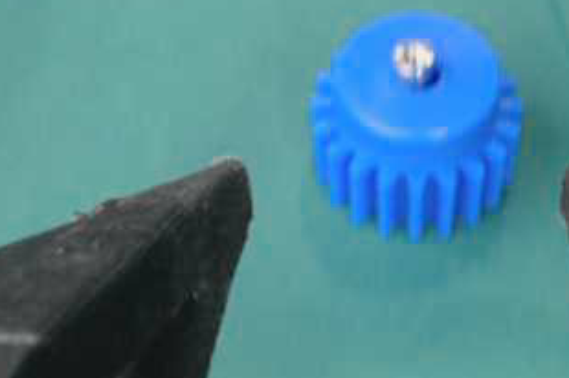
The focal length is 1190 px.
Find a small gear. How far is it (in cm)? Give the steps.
Pixel: (415, 103)
Edge pixels: (395, 227), (435, 16)
Span in pixels = sqrt((435 - 395)**2 + (227 - 16)**2) = 215 px
Physical span ~ 6.6 cm
Distance = focal length * physical span / span in pixels = 1190 * 6.6 / 215 = 36.5 cm
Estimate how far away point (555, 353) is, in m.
0.349
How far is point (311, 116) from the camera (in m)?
0.396
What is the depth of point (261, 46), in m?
0.413
